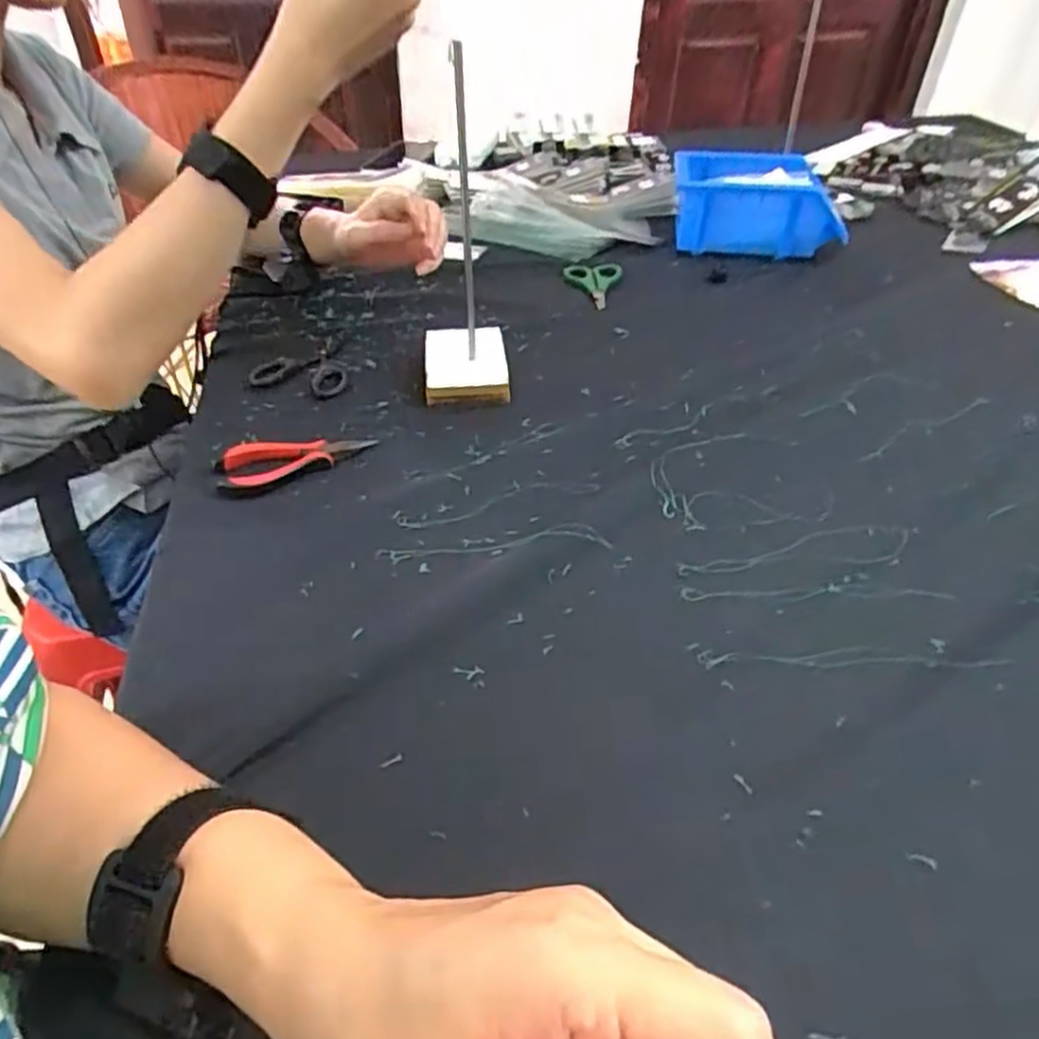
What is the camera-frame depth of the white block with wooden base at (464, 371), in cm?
64.1
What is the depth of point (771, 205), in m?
0.791
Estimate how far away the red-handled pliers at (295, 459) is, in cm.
54.9
